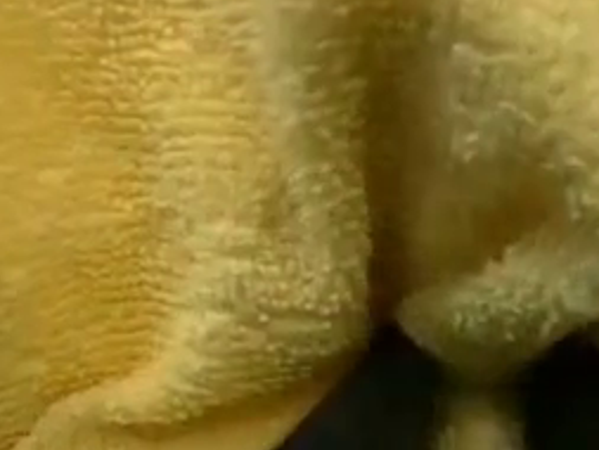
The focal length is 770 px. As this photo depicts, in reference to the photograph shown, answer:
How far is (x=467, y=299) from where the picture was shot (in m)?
0.084

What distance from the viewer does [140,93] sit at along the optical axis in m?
0.091

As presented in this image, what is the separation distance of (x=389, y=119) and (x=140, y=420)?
1.78 inches

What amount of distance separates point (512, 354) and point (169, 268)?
0.041m

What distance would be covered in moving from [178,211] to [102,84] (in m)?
0.017

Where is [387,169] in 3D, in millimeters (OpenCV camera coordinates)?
(10, -6, 86)

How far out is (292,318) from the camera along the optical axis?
0.088m

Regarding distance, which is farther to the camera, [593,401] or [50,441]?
[50,441]

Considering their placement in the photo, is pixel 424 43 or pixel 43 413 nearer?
pixel 424 43

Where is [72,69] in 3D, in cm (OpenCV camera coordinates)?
(-2.6, -1.8, 9.3)

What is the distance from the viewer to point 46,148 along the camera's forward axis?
9.4cm

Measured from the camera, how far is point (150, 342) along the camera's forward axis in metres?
0.095

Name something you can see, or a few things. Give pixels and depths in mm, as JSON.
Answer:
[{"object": "yellow towel", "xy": [353, 100], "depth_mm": 83}]

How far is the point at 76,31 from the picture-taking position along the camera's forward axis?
0.300 feet

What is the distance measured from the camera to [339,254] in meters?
0.087

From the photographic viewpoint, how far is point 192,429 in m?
0.093

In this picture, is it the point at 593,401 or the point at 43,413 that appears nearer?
the point at 593,401
